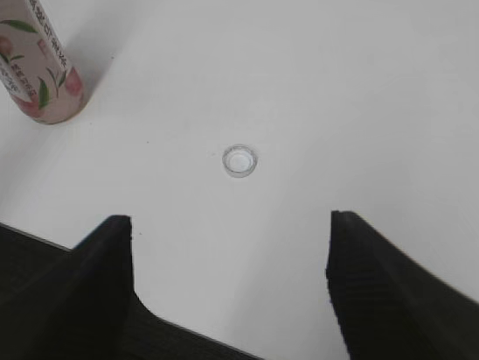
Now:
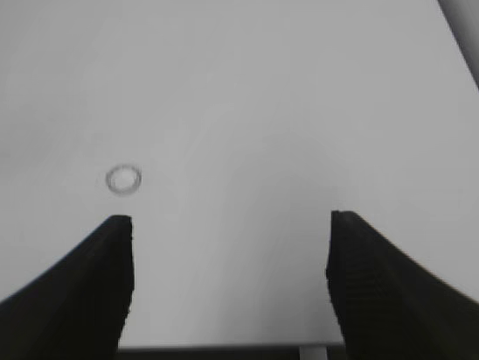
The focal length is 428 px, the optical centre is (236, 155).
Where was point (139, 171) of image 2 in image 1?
[256, 155]
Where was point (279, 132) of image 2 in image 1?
[414, 160]
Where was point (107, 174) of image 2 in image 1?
[225, 151]
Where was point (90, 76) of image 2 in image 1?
[233, 45]
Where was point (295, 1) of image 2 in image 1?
[472, 18]
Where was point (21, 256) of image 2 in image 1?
[129, 202]
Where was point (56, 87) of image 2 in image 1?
[199, 47]
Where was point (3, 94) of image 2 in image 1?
[150, 40]
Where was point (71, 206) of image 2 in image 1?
[184, 169]
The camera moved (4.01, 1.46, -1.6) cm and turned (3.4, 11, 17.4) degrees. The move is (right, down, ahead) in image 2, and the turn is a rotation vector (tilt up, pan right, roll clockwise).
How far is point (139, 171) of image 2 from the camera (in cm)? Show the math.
In image 1: (256, 155)
Lens distortion: small
Corrected for the turn = (256, 155) rotated by (-3.4, -11, -17.4) degrees = (178, 187)
Parallax in x = 178 - 139 = 39 px
Pixels from centre = 178 - 236 = -58 px
Depth = (focal length * move right - pixels from centre * move ahead) / parallax = (428 * 4.01 - (-58) * (-1.6)) / 39 = (1716.28 - 92.8) / 39 = 1623.48 / 39 = 41.6 cm
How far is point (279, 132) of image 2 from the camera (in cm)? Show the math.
In image 1: (414, 160)
Lens distortion: small
Corrected for the turn = (414, 160) rotated by (-3.4, -11, -17.4) degrees = (322, 146)
Parallax in x = 322 - 279 = 43 px
Pixels from centre = 322 - 236 = 86 px
Depth = (focal length * move right - pixels from centre * move ahead) / parallax = (428 * 4.01 - 86 * (-1.6)) / 43 = (1716.28 - (-137.6)) / 43 = 1853.88 / 43 = 43.1 cm
